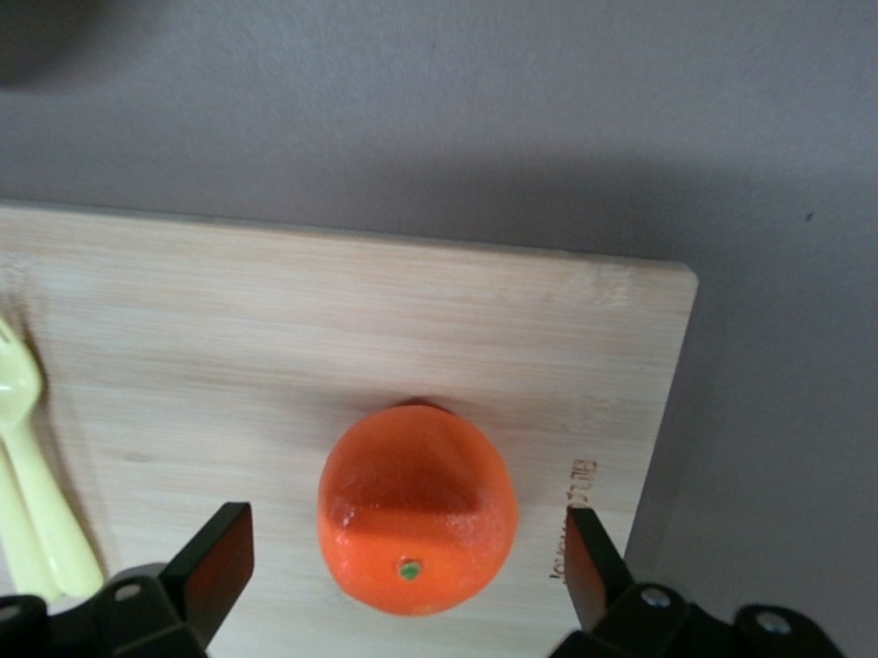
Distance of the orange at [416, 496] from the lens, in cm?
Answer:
Looks like 17.4 cm.
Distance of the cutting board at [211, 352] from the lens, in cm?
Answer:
Looks like 21.5 cm.
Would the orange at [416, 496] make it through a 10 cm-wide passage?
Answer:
yes
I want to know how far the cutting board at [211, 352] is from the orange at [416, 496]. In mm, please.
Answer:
Roughly 105 mm in a straight line.
